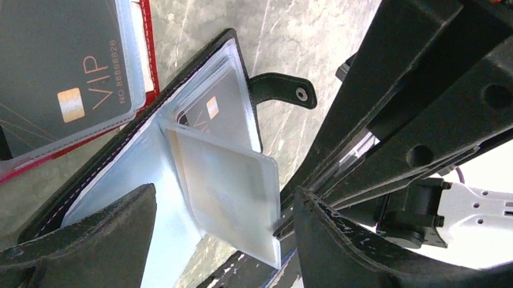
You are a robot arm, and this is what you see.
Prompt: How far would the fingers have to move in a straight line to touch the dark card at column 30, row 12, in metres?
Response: Something like 0.095 metres.

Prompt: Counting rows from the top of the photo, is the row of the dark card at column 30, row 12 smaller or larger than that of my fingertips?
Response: The row number is smaller for the dark card at column 30, row 12.

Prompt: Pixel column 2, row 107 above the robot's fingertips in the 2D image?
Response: Yes.

